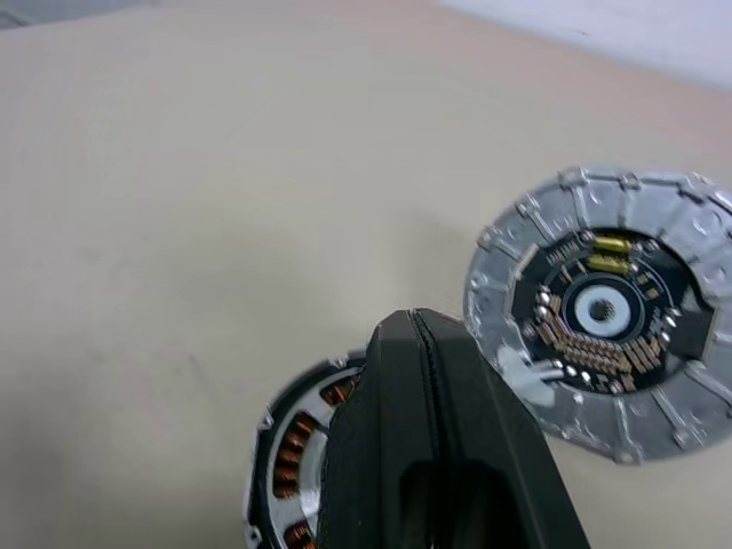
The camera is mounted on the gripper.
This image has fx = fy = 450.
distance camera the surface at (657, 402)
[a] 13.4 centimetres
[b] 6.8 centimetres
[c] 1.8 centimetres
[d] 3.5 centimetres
a
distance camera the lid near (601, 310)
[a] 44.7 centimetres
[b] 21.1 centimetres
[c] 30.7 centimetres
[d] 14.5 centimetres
d
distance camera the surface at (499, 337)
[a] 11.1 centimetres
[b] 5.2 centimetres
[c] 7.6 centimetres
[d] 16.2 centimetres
d
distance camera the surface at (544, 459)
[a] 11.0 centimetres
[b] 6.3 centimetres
b
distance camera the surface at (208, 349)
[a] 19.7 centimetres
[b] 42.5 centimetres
a
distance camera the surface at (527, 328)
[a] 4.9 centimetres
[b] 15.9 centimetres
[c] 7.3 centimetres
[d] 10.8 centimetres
b
